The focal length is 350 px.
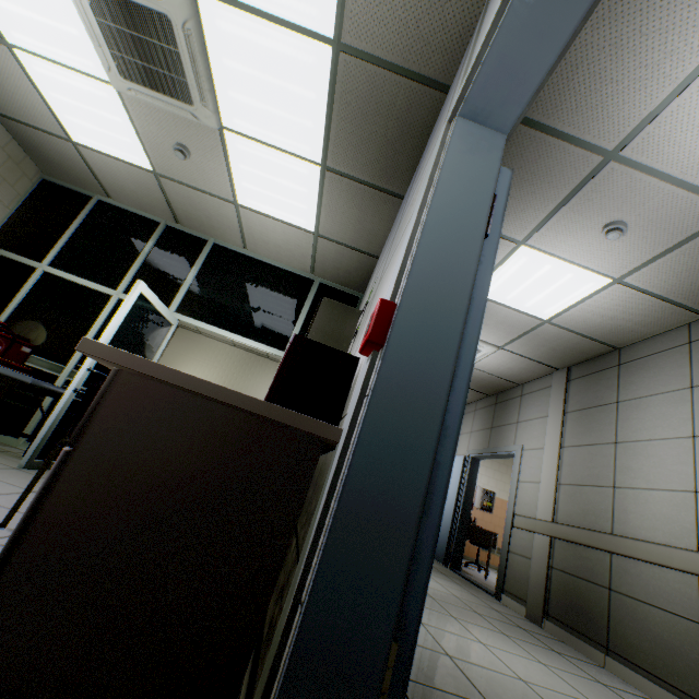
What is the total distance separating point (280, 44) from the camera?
242 cm

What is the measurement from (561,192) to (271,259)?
3607 millimetres

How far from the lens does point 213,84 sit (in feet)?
9.39

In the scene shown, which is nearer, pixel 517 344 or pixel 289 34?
pixel 289 34

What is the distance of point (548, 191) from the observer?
2768mm

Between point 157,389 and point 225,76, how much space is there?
9.40 feet

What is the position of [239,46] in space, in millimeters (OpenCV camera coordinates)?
(-789, -2180, 2514)

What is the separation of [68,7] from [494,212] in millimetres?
3644

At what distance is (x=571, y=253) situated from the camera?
3.25 m

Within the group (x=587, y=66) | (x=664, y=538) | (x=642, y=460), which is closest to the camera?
(x=587, y=66)

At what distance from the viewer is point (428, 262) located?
106cm

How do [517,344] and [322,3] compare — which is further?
[517,344]

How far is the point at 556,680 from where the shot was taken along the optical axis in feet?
7.84

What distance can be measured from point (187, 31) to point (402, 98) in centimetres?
159

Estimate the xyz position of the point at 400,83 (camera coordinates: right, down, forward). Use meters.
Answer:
(0.35, -1.83, 2.40)

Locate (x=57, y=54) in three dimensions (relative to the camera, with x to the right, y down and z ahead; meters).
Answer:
(-2.55, -2.58, 3.05)

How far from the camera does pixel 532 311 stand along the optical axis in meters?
4.21

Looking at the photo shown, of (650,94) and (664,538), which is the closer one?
(650,94)

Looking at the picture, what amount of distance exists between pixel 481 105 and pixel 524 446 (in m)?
5.39

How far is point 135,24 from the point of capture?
8.32 feet

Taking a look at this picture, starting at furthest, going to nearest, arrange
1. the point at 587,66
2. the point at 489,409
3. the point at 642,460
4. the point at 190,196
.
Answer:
the point at 489,409 > the point at 190,196 > the point at 642,460 > the point at 587,66

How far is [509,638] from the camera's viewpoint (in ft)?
10.0

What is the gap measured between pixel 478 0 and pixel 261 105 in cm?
174
